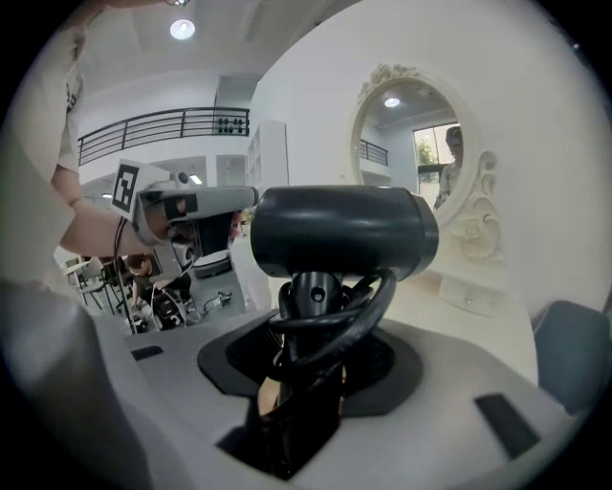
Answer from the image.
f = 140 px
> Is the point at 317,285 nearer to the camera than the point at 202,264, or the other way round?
The point at 317,285.
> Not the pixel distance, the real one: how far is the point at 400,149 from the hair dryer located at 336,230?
24.4 inches.
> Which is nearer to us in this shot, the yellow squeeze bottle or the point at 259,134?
No yellow squeeze bottle in this image.
